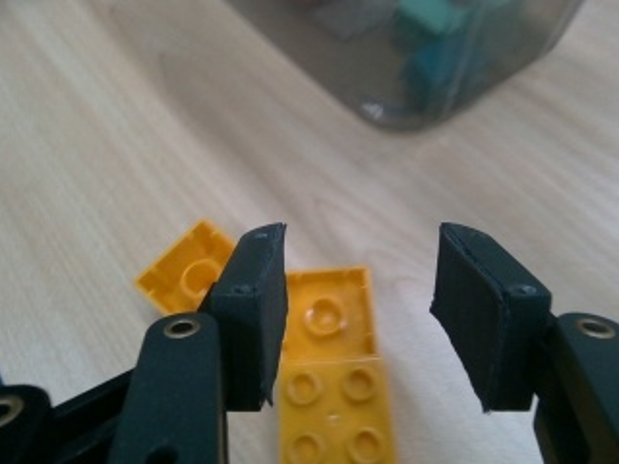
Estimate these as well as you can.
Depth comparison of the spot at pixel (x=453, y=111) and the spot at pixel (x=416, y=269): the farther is the spot at pixel (x=453, y=111).
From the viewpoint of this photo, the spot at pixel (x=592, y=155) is 17.5 cm away.
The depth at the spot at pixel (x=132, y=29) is 24.0 cm.
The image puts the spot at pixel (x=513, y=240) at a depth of 15.8 cm.
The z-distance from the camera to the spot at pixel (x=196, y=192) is 18.1 cm.
